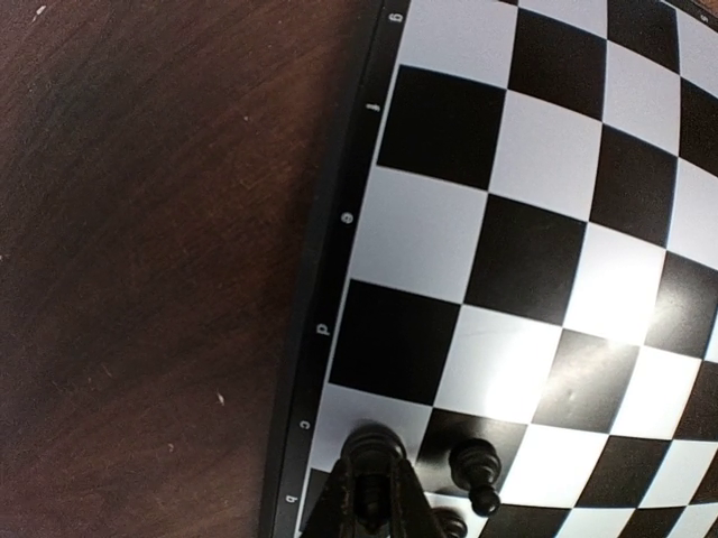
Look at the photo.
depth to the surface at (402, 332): 10.4 cm
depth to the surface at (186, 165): 12.1 cm
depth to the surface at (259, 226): 12.1 cm
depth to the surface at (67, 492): 14.8 cm
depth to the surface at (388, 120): 9.8 cm
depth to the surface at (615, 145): 9.3 cm
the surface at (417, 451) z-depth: 10.8 cm
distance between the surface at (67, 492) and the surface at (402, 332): 22.0 cm
